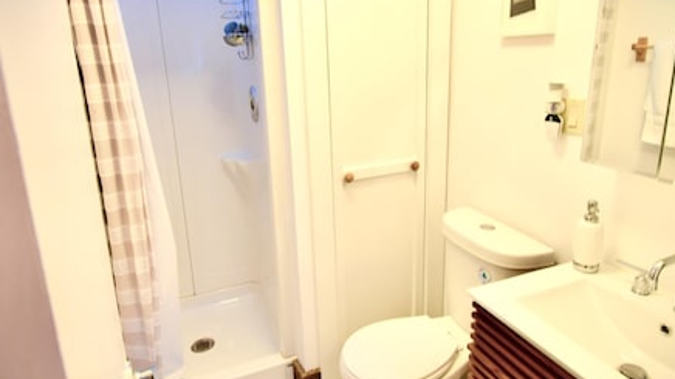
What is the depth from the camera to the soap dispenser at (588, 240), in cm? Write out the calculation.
Edges: (589, 200), (588, 273)
True size across the line of sight ≈ 21.5 cm
Apparent size = √((589 − 588)² + (273 − 200)²) = 73 px
Focal length ≈ 420 px
Depth = focal length × true size ÷ apparent size = 420 × 21.5 ÷ 73 = 123.7 cm
